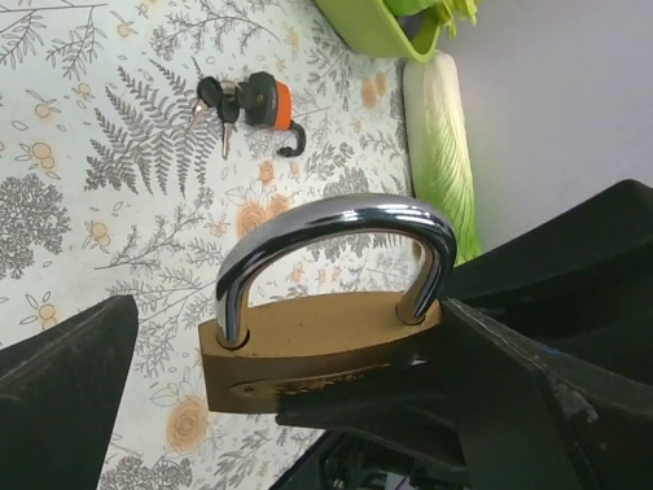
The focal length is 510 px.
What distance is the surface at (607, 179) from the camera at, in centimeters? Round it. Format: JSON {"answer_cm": 67}
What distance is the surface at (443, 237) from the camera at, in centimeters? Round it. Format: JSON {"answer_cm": 11}
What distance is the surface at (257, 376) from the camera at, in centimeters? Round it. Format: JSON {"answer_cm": 14}
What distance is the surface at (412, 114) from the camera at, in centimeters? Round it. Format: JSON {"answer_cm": 71}
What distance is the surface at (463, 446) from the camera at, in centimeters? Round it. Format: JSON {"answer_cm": 13}
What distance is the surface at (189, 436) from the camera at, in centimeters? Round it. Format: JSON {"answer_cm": 38}
